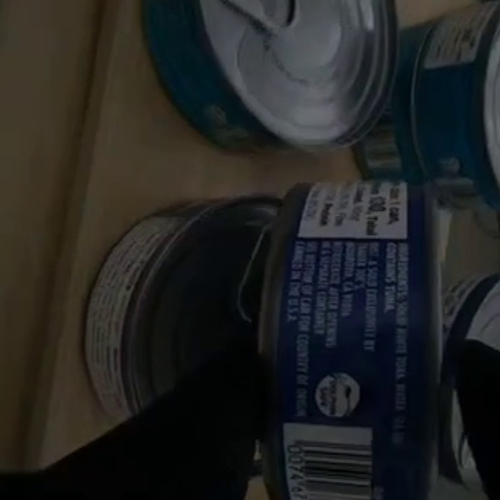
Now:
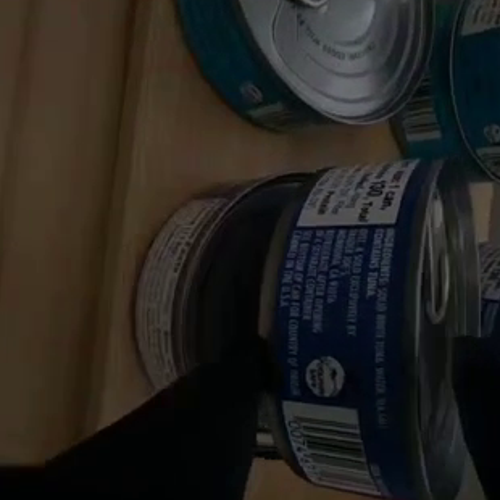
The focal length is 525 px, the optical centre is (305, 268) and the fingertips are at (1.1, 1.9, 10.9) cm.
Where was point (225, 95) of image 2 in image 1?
[188, 116]
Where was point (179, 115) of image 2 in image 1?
[141, 133]
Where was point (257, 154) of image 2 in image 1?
[218, 175]
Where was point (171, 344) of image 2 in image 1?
[121, 363]
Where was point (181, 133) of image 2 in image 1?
[142, 151]
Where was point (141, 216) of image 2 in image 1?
[95, 232]
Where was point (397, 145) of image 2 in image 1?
[359, 172]
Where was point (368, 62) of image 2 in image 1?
[333, 90]
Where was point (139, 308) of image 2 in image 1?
[89, 324]
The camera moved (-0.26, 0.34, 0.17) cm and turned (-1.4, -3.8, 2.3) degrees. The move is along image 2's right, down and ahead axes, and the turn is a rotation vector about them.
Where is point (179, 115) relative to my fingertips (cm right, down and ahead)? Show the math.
In image 1: (141, 133)
Lens distortion: small
Corrected for the turn = (141, 133) rotated by (1.4, 3.8, -2.3) degrees = (172, 128)
Parallax in y = 128 − 115 = 13 px
Pixels from centre = 128 − 268 = -140 px
Depth = (focal length × move down − pixels from centre × move ahead) ÷ parallax = (525 × 0.34 − (-140) × 0.17) ÷ 13 = (178.5 − (-23.8)) ÷ 13 = 202.3 ÷ 13 = 15.6 cm
Right of the camera = (x − centre x) × depth ÷ focal length = (179 − 305) × 15.6 ÷ 525 = -3.7 cm
Down from the camera = (y − centre y) × depth ÷ focal length = (115 − 268) × 15.6 ÷ 525 = -4.5 cm
Offset = (right, down, depth) − fingertips = (-3.7, -4.5, 15.6) − (1.1, 1.9, 10.9) = (-4.8, -6.4, 4.7) cm
Would the fingertips close on that exact spot? no
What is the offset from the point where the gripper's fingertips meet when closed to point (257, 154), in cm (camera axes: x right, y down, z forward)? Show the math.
In image 1: (218, 175)
Lens distortion: small
Corrected for the turn = (218, 175) rotated by (1.4, 3.8, -2.3) degrees = (249, 165)
Parallax in y = 165 − 154 = 11 px
Pixels from centre = 165 − 268 = -103 px
Depth = (focal length × move down − pixels from centre × move ahead) ÷ parallax = (525 × 0.34 − (-103) × 0.17) ÷ 11 = (178.5 − (-17.51)) ÷ 11 = 196.01 ÷ 11 = 17.8 cm
Right of the camera = (x − centre x) × depth ÷ focal length = (257 − 305) × 17.8 ÷ 525 = -1.6 cm
Down from the camera = (y − centre y) × depth ÷ focal length = (154 − 268) × 17.8 ÷ 525 = -3.9 cm
Offset = (right, down, depth) − fingertips = (-1.6, -3.9, 17.8) − (1.1, 1.9, 10.9) = (-2.7, -5.8, 6.9) cm
Would the fingertips close on that exact spot? no
